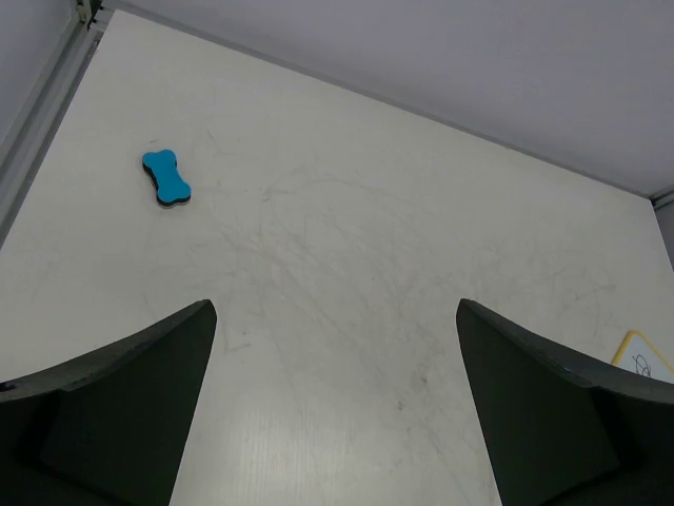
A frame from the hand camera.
The depth of the spot at 452,434 is 51.5 centimetres.
Along the camera's viewing axis, the spot at 166,76 is 57.3 centimetres out.
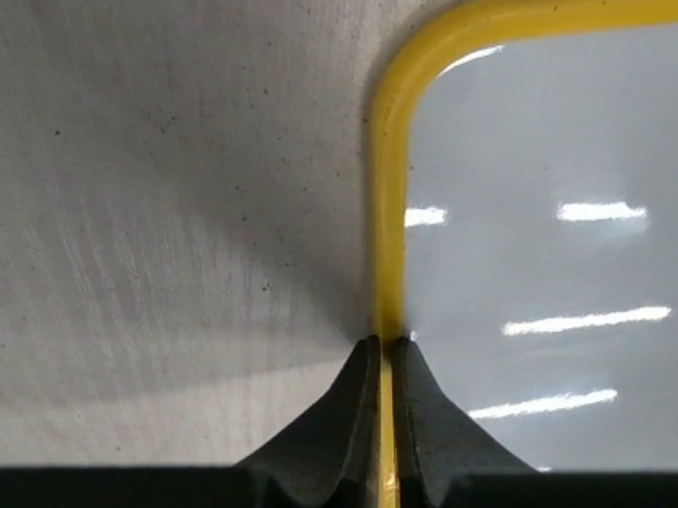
The depth of the spot at 93,129 is 10.1 centimetres.
Along the camera's viewing axis, the spot at 417,36 is 9.8 centimetres out.
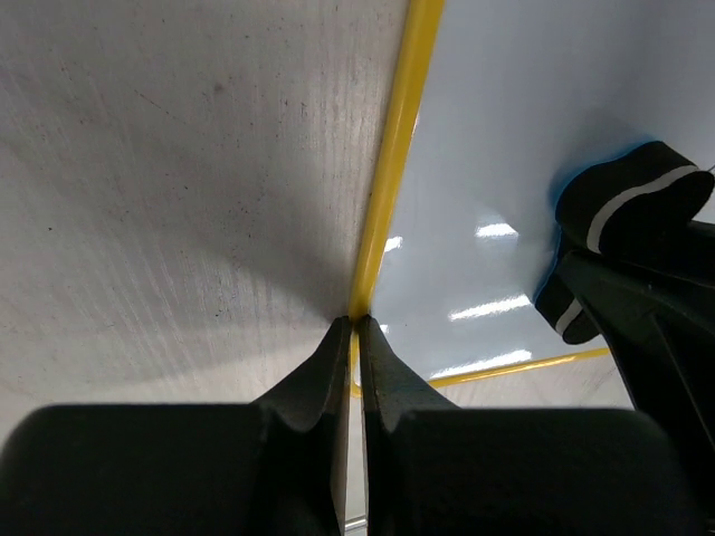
The depth of the spot at 551,290 is 16.5 centimetres.
Along the camera's viewing axis, the spot at 582,302 is 13.7 centimetres out.
